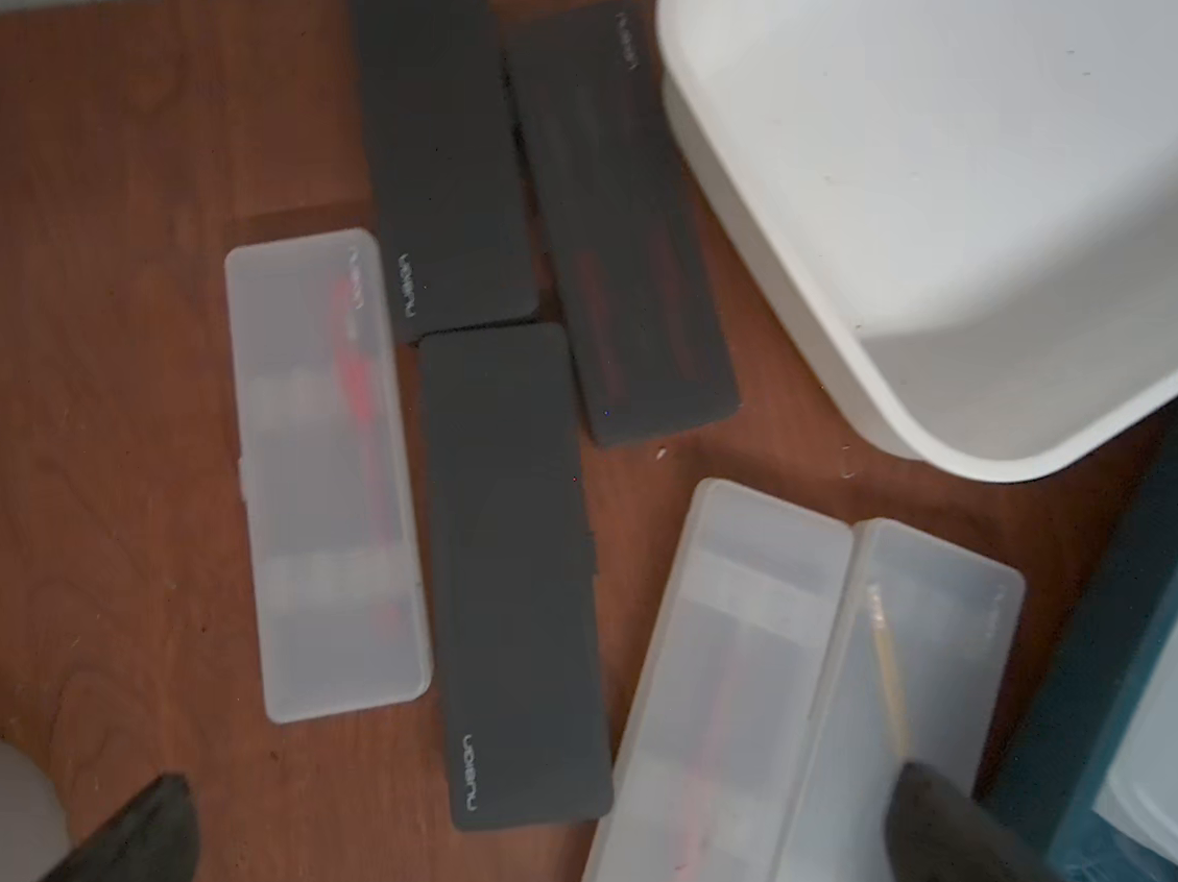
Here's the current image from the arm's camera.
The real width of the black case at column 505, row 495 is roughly 7.1 cm.
